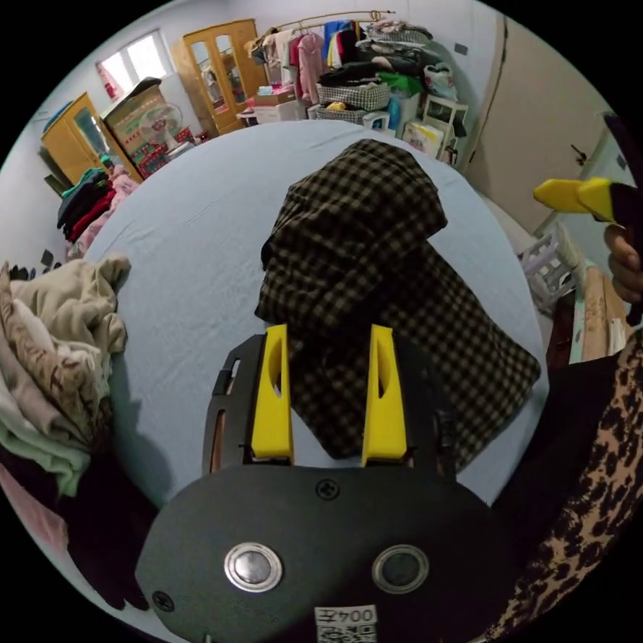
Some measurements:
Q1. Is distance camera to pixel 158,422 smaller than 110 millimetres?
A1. no

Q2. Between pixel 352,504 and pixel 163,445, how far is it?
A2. 370 millimetres

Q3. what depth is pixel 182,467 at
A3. 226 millimetres

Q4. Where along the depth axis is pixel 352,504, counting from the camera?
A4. 40 millimetres

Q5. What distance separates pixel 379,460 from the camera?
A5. 59 millimetres

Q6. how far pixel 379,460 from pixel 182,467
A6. 344 millimetres

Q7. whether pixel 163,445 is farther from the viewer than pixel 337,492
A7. yes

